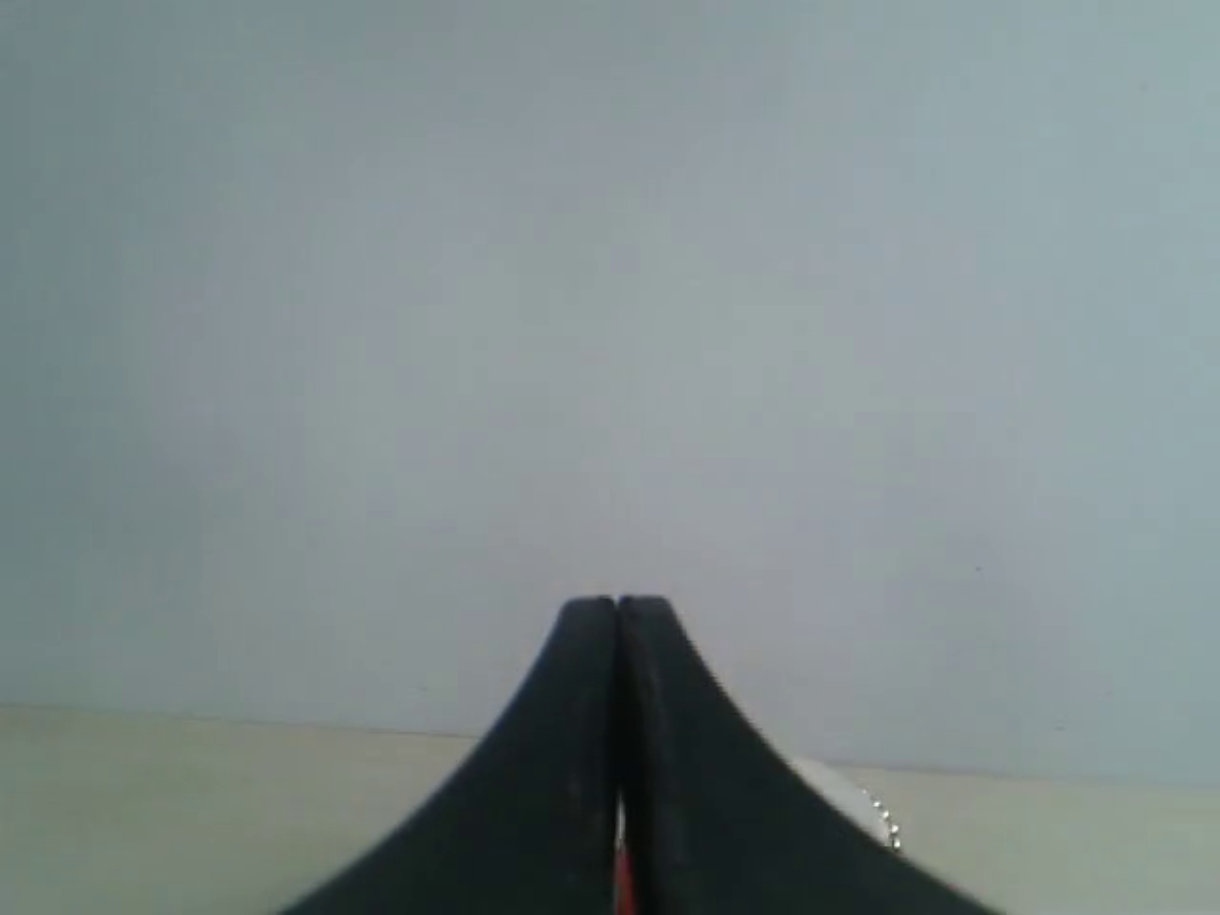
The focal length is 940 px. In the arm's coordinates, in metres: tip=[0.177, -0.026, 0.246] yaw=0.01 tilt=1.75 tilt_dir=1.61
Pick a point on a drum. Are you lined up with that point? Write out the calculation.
Drum: pixel (849, 792)
Going straight down, the gripper lands: below the picture
Offset right in the picture: about 0.149 m
Offset up in the picture: about 0.316 m
Picture right, in the arm's axes = (cos(yaw), sin(yaw)) = (cos(0.01), sin(0.01)) = (1.000, 0.010)
Picture up, in the arm's axes = (-sin(yaw), cos(yaw)) = (-0.010, 1.000)
Move = offset right * picture right + offset up * picture up = 0.149 * (1.000, 0.010) + 0.316 * (-0.010, 1.000) = (0.146, 0.317) m
Goal = tip + move = (0.177, -0.026) + (0.146, 0.317) = (0.323, 0.291) m
Length of the move = sqrt(0.146^2 + 0.317^2) = 0.349 m
Lined up (within 0.02 m)? 0.349 >= 0.02, so no
